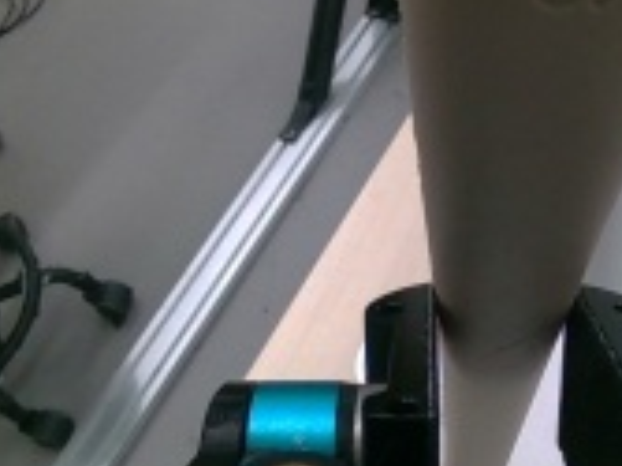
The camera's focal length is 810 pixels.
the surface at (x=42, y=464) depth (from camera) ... 1.2 metres
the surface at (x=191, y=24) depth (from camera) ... 1.7 metres
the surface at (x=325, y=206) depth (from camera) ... 1.4 metres
